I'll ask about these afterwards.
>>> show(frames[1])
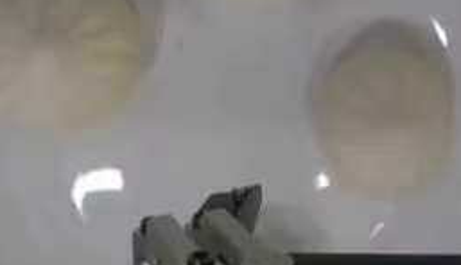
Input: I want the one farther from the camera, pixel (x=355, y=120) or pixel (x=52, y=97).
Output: pixel (x=355, y=120)
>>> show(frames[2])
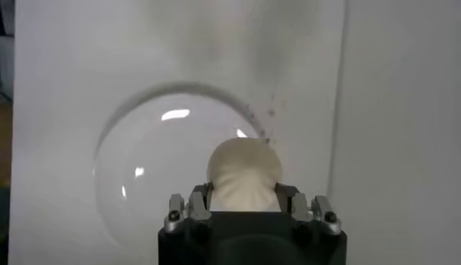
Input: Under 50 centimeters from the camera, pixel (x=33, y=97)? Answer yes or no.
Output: Yes
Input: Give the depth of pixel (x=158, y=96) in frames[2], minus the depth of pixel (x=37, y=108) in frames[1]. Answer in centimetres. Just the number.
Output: 11.1
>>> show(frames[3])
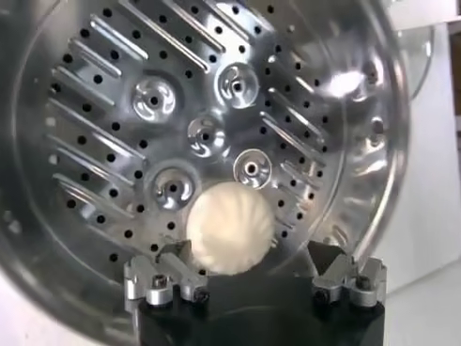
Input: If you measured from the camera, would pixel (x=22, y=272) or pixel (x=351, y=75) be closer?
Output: pixel (x=22, y=272)
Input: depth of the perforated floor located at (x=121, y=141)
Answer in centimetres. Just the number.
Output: 24.7
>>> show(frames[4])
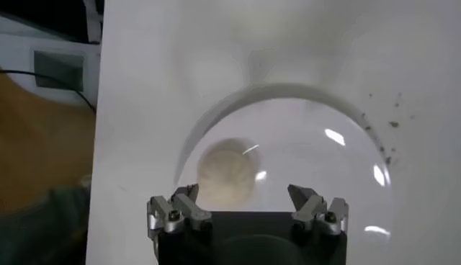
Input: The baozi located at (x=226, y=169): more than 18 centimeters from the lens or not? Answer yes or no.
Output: Yes
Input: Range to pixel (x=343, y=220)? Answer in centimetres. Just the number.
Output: 15.0
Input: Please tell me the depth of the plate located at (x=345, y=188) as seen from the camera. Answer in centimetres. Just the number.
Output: 35.0
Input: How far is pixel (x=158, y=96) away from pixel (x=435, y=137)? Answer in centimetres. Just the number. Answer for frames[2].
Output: 58.4
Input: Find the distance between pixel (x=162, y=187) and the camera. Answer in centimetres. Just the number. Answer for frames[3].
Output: 25.9
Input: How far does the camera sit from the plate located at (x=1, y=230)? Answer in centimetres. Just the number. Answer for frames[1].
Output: 33.1
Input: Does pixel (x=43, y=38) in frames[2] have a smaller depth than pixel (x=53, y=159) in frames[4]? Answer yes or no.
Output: Yes
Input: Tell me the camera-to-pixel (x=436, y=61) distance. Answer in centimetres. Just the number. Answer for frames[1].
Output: 31.9
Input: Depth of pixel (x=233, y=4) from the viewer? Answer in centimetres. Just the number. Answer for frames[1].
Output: 31.5
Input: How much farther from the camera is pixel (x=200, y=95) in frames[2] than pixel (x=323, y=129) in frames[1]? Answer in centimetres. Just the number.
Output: 7.7
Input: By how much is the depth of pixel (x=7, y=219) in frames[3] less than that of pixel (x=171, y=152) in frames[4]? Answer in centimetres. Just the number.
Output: 16.7
